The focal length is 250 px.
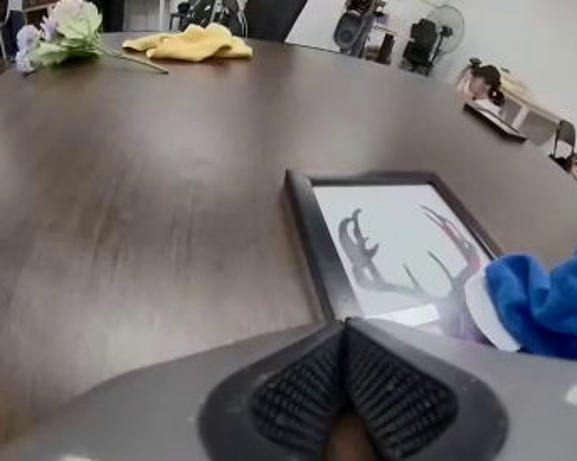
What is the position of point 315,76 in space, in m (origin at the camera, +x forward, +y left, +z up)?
(0.408, -0.041, 0.280)

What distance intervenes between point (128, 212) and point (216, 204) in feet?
0.19

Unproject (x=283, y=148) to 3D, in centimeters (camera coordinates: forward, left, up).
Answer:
(23.1, 0.6, 7.6)

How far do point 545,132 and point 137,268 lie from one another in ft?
10.62

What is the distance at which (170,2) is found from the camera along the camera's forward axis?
277.8 centimetres

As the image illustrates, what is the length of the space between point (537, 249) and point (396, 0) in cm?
478.8

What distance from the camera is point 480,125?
16.83 inches

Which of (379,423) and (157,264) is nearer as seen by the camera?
(379,423)

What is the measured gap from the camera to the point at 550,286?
0.09 meters

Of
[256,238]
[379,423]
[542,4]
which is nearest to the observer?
[379,423]

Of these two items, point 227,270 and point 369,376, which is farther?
point 227,270

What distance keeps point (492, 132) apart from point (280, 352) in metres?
0.61

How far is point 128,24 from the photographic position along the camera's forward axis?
9.307 ft

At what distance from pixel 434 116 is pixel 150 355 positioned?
1.656 feet

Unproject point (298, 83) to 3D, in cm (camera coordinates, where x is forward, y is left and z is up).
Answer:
(36.6, -1.0, 23.5)

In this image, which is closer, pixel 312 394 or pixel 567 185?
pixel 312 394

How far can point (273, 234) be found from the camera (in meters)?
0.16

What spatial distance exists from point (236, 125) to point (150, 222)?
141mm

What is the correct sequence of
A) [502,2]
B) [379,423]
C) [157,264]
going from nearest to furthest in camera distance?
1. [379,423]
2. [157,264]
3. [502,2]

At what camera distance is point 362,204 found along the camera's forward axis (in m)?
0.18

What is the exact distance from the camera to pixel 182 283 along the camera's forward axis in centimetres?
13.4

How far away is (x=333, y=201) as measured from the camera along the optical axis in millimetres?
179

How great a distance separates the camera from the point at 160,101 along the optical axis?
0.860 ft
